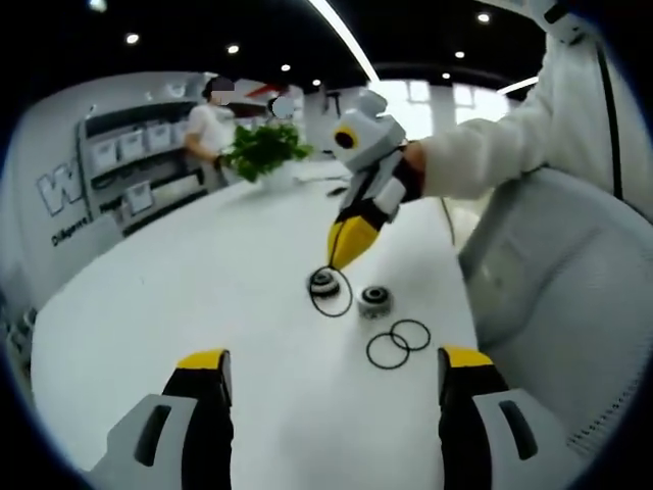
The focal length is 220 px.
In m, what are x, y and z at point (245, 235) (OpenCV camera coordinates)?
(-0.202, -0.037, 0.482)

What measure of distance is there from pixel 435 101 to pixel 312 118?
2.80m

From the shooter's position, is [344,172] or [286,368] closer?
[286,368]

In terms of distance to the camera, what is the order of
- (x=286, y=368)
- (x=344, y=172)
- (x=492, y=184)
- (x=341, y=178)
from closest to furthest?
(x=286, y=368) → (x=492, y=184) → (x=341, y=178) → (x=344, y=172)

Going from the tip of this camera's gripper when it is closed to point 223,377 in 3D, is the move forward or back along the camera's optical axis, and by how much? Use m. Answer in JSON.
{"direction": "back", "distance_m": 0.037}

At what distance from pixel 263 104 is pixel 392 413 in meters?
3.79

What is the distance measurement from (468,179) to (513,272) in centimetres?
13.8

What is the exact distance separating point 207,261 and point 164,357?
236 millimetres

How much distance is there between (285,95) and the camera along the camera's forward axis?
3465 millimetres

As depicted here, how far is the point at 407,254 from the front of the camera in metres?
0.34

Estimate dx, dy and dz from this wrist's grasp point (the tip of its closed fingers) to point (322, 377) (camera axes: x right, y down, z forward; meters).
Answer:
(-0.011, 0.056, 0.058)

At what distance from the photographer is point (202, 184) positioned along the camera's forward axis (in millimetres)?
2257

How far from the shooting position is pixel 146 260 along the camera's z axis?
0.42m

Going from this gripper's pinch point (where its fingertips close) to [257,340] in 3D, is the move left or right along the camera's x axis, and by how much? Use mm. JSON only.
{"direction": "left", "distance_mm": 85}

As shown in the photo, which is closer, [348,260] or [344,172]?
[348,260]

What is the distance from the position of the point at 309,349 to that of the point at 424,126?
16.479 ft

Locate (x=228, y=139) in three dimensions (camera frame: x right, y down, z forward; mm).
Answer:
(-747, -807, 1293)

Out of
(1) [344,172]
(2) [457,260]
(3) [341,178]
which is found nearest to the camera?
(2) [457,260]

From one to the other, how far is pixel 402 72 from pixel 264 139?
4808 millimetres

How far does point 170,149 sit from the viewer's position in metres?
1.56

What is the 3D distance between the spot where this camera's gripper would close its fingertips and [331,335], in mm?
107

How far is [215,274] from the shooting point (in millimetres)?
342

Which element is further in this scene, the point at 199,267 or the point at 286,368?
the point at 199,267

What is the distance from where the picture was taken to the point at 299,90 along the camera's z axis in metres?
3.77

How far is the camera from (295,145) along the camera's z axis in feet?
2.47

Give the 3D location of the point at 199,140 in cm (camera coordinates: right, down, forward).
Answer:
(-94.3, -79.1, 119.6)

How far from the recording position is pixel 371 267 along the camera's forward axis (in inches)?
12.68
